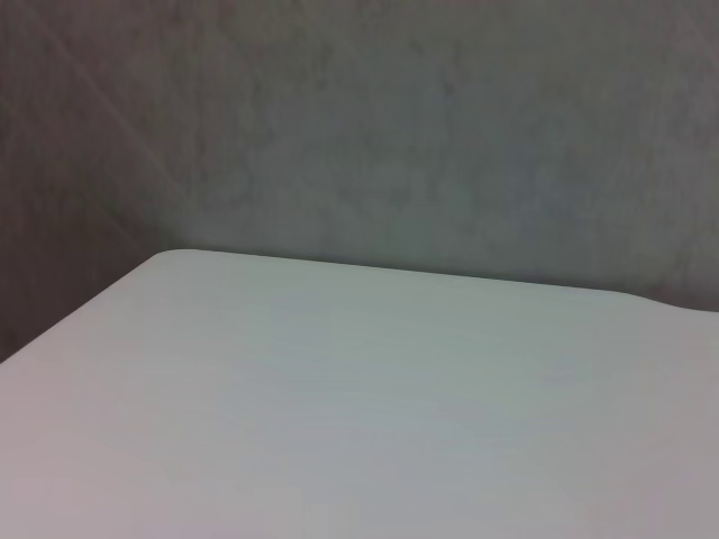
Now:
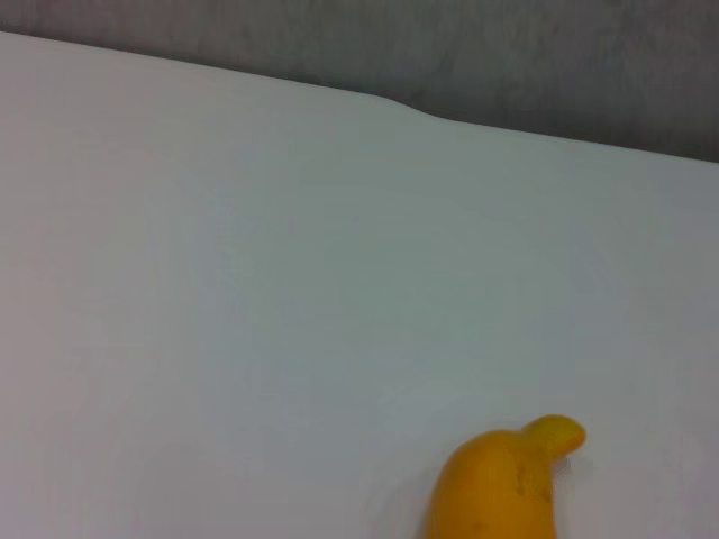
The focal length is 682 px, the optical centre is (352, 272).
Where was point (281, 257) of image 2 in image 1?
[586, 433]
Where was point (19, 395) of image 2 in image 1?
out of view
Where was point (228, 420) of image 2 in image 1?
out of view
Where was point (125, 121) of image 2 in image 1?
[411, 323]
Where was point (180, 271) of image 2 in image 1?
[501, 444]
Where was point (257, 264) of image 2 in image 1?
[567, 439]
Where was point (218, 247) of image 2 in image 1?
[526, 424]
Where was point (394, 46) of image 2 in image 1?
[630, 248]
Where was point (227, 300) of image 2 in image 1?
[552, 470]
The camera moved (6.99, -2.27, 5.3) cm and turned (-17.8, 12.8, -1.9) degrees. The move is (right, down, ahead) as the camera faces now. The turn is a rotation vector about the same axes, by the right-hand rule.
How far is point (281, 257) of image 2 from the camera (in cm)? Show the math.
In image 1: (586, 433)
Lens distortion: small
Corrected for the turn = (586, 433) rotated by (17.8, -12.8, 1.9) degrees = (419, 220)
Disparity in x = 419 - 281 = 138 px
Pixels from centre = 419 - 352 = 67 px
Depth = (focal length * move right - pixels from centre * move ahead) / disparity = (682 * 6.99 - 67 * 5.3) / 138 = (4767.18 - 355.1) / 138 = 4412.08 / 138 = 32.0 cm
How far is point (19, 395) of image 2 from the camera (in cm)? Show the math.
In image 1: out of view, so can't triangulate
Depth by eye ≈ 23.5 cm
